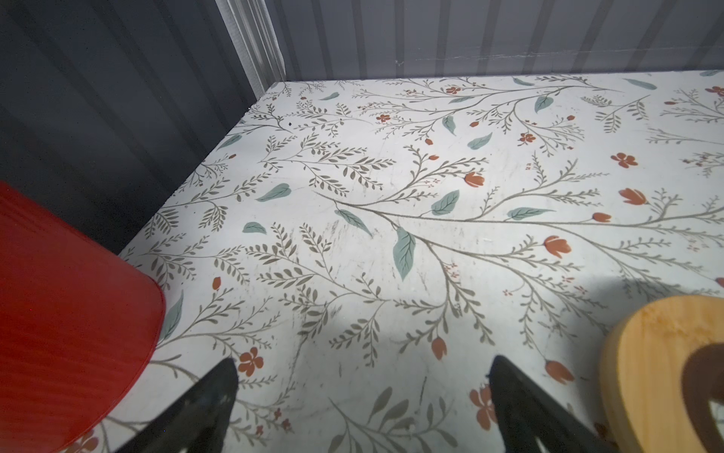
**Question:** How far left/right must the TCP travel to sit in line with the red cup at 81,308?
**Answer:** I'd say 138 mm left.

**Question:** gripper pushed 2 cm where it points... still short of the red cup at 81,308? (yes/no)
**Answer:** yes

